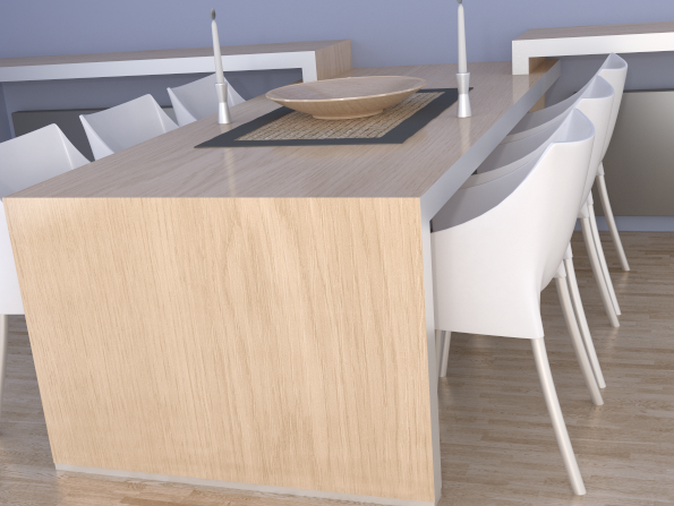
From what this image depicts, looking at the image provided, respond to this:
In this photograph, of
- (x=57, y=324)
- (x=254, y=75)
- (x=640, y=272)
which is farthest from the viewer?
(x=254, y=75)

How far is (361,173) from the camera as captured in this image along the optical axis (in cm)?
229

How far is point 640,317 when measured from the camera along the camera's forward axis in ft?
10.7

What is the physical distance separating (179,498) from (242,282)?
0.57 meters

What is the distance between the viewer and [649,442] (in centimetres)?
246

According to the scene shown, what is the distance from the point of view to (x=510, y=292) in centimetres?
219

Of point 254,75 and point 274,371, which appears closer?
point 274,371

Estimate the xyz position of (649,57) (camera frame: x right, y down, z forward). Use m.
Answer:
(1.23, -0.77, 4.03)

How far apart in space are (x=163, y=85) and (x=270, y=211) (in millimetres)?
2772

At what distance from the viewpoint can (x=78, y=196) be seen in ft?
7.53

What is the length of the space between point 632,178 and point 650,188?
83mm

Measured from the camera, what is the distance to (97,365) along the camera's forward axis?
241cm

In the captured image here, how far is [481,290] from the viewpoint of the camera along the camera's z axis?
2.20 meters

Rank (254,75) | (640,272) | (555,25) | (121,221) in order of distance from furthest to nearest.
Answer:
(254,75)
(555,25)
(640,272)
(121,221)

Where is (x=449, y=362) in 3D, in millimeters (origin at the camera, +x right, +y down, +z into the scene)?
(340, 333, 3033)

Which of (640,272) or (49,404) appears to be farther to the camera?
(640,272)

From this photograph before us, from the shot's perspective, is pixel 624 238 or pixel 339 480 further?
pixel 624 238

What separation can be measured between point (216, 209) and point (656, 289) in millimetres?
1936

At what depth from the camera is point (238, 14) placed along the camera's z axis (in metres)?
4.52

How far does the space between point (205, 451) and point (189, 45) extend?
2.69 metres

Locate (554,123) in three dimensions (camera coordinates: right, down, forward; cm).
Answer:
(66, -39, 308)

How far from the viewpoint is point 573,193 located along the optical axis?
221cm

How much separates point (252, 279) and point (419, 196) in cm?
42
